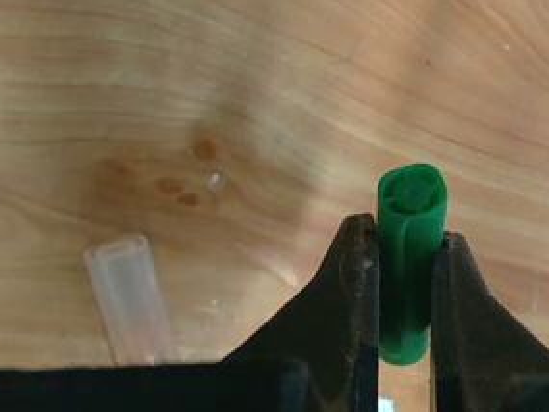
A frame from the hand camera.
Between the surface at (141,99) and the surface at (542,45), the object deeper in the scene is the surface at (542,45).
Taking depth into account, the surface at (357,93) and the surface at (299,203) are 3.0 cm apart.
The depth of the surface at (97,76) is 16.0 cm.
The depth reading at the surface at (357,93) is 18.1 cm.
